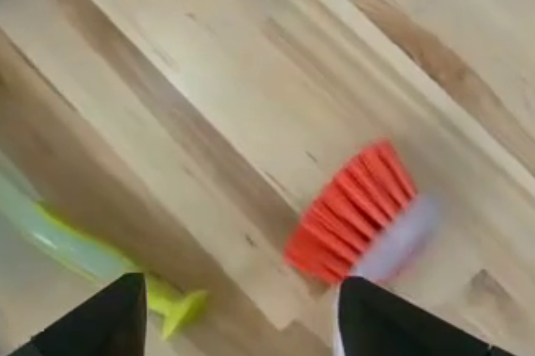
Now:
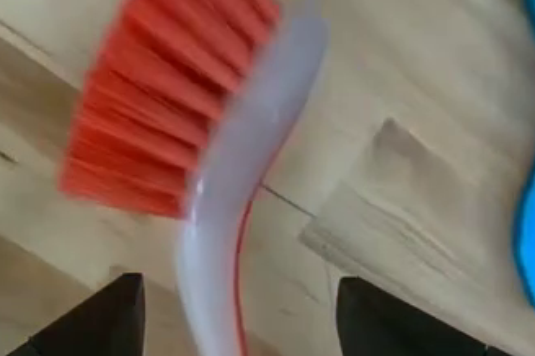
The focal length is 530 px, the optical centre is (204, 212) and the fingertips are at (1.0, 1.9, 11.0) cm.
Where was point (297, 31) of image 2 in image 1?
[425, 204]
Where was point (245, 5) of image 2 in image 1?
[397, 186]
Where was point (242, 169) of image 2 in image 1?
[382, 270]
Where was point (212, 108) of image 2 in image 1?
[373, 234]
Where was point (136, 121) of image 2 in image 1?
[332, 233]
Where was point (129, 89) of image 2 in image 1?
[330, 214]
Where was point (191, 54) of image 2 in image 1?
[366, 204]
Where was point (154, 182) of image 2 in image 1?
[334, 266]
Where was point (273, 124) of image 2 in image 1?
[404, 248]
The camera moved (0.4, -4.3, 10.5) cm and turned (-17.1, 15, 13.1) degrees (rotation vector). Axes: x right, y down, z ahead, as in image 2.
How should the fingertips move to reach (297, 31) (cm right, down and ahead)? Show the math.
In image 1: (425, 204)
Lens distortion: small, but there's too little parallax to triangulate reliably
Estimated depth: about 11.3 cm
Right of the camera = (x - centre x) * depth / focal length = (297 - 204) * 11.3 / 530 = 2.0 cm
Down from the camera = (y - centre y) * depth / focal length = (31 - 212) * 11.3 / 530 = -3.9 cm
Offset = (right, down, depth) - fingertips = (2.0, -3.9, 11.3) - (1.0, 1.9, 11.0) = (1.0, -5.8, 0.3) cm
Would the fingertips close on that exact spot? no
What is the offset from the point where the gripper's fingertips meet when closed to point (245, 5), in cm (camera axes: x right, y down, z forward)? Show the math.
In image 1: (397, 186)
Lens distortion: small, but there's too little parallax to triangulate reliably
Estimated depth: about 10.9 cm
Right of the camera = (x - centre x) * depth / focal length = (245 - 204) * 10.9 / 530 = 0.8 cm
Down from the camera = (y - centre y) * depth / focal length = (5 - 212) * 10.9 / 530 = -4.3 cm
Offset = (right, down, depth) - fingertips = (0.8, -4.3, 10.9) - (1.0, 1.9, 11.0) = (-0.2, -6.2, -0.1) cm
Would the fingertips close on that exact spot? no
